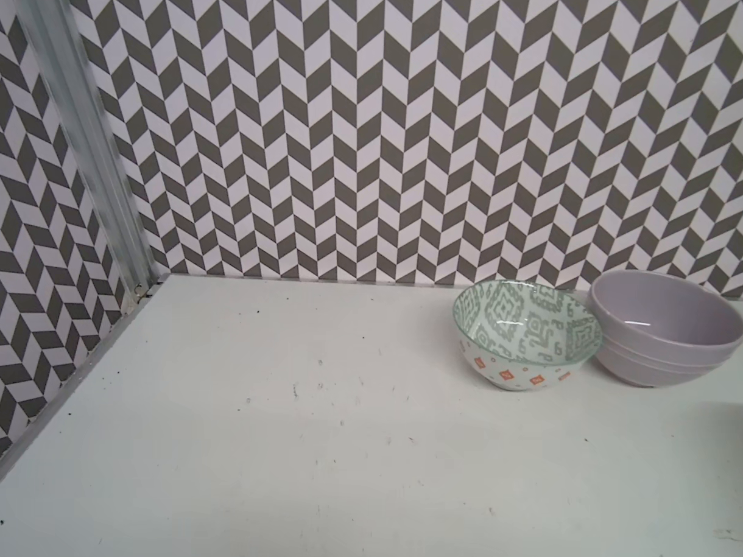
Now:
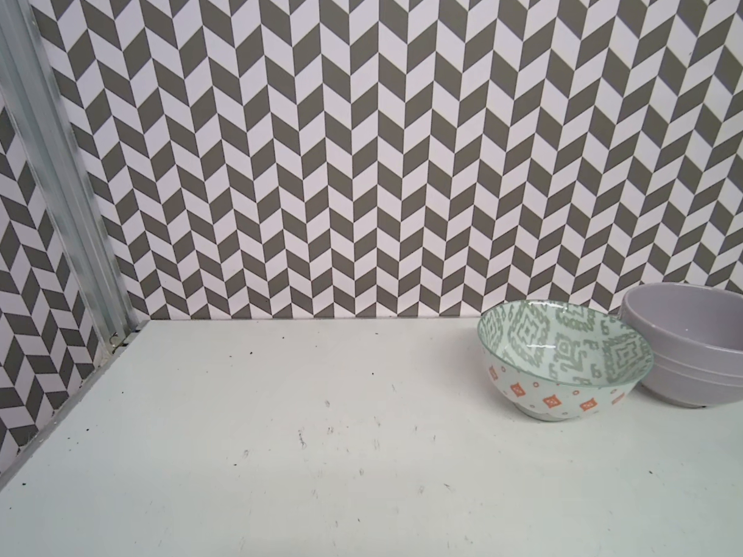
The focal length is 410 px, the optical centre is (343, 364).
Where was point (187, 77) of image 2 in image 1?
[204, 48]
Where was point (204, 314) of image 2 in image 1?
[219, 270]
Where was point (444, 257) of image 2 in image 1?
[441, 229]
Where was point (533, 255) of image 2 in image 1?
[526, 232]
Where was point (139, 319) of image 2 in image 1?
[161, 272]
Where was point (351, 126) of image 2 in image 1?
[356, 101]
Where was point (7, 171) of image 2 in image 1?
[42, 135]
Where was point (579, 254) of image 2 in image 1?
[570, 232]
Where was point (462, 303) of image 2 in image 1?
[457, 273]
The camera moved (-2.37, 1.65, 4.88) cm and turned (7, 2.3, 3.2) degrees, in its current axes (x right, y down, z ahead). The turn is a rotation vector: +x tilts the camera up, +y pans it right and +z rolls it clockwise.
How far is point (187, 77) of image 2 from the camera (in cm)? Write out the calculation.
Match in image 1: (204, 48)
Lens distortion: small, but non-square pixels can throw off triangulation
Estimated depth ≈ 37.4 cm
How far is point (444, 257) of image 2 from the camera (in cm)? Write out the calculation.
Match in image 1: (441, 229)
Lens distortion: small
With the camera's turn undone = (441, 229) rotated by (-7, -2.3, -3.2) degrees = (415, 279)
Shift in x = 415 - 444 = -29 px
Pixels from centre = 415 - 343 = 72 px
Depth = (focal length · move right - pixels from centre · move ahead) / shift = (410 · (-2.37) - 72 · 4.88) / (-29) = (-971.7 - 351.36) / (-29) = -1323.06 / (-29) = 45.6 cm
